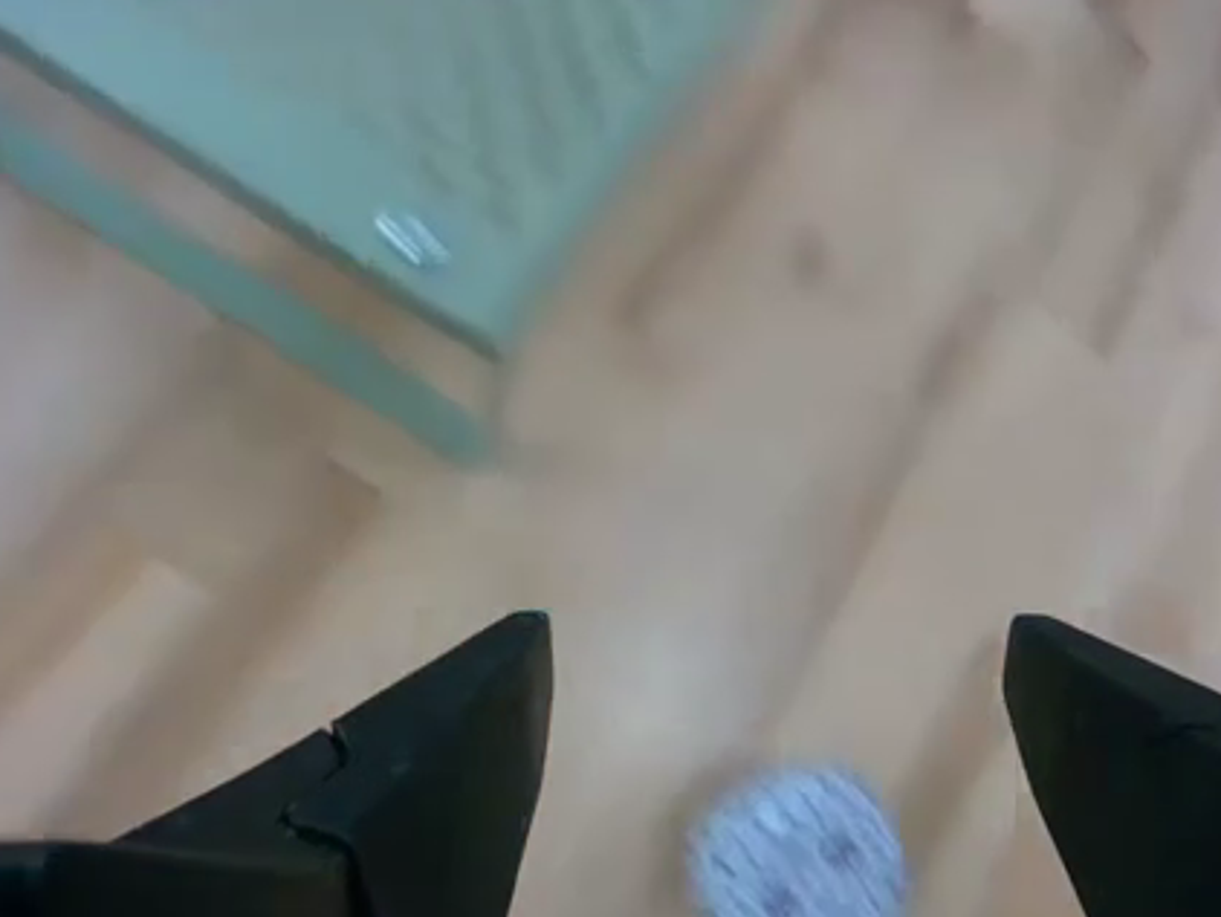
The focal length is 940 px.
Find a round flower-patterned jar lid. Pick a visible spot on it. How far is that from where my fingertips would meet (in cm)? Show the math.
Where the fingertips would meet: at (786, 653), depth ≈ 11.0 cm
Round flower-patterned jar lid: at (797, 854), depth ≈ 26.7 cm
Ahead = object depth − fingertip depth = 26.7 − 11.0 = 15.7 cm
Right of the fingertips ≈ 1.8 cm
Down from the fingertips ≈ 8.5 cm
Total distance = √(ahead² + right² + down²) = √(15.7² + 1.8² + 8.5²) = 17.9 cm
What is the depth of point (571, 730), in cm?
29.8
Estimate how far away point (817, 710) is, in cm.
32.0
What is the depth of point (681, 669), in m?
0.311
